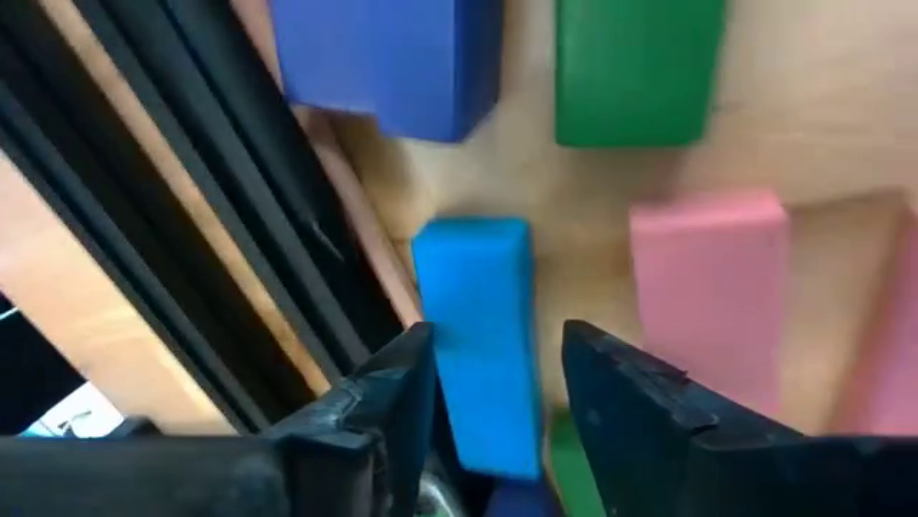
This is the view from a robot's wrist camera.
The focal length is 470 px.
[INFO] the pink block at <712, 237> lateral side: right
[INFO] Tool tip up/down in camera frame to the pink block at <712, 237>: up
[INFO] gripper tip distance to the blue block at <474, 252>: 2.7 centimetres
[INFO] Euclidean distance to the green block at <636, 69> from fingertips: 6.4 centimetres
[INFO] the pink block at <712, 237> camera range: 7.9 centimetres
